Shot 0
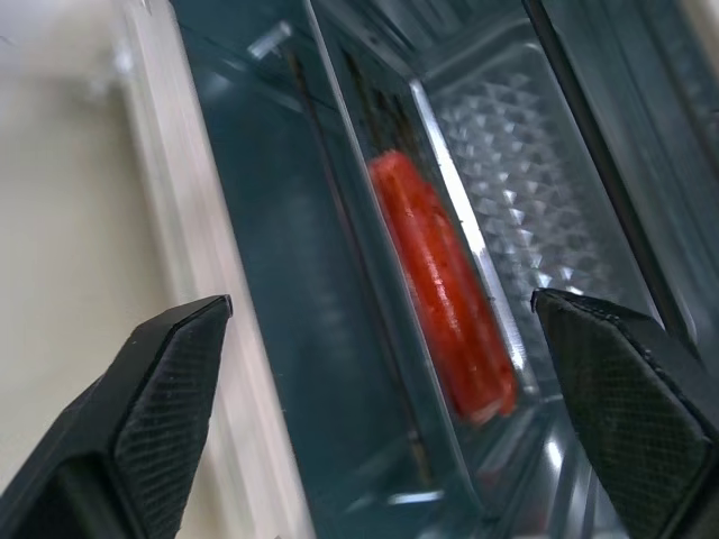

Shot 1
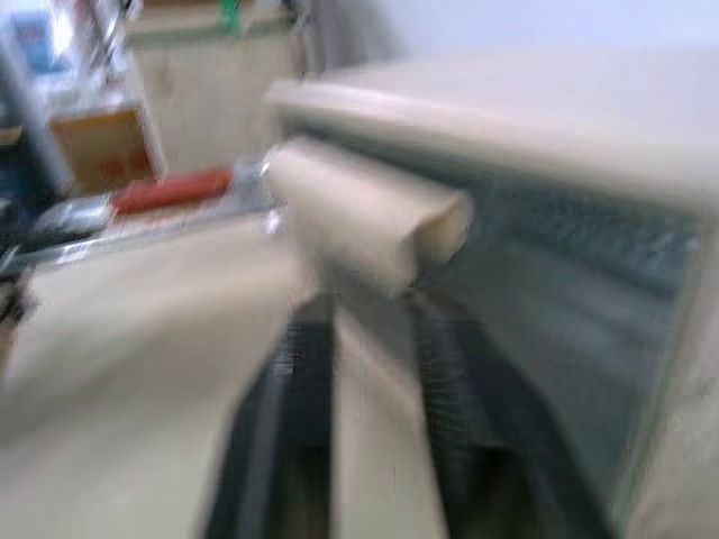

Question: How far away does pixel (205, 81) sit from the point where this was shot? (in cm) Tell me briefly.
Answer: About 83.2 cm.

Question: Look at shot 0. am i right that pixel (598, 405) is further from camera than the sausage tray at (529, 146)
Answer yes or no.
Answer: no

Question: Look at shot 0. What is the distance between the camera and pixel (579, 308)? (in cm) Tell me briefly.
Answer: Depth: 8.5 cm.

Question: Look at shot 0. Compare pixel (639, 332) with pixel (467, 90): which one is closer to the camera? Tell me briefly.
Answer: Going with pixel (639, 332).

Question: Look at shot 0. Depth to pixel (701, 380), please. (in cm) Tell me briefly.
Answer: Roughly 6.4 cm.

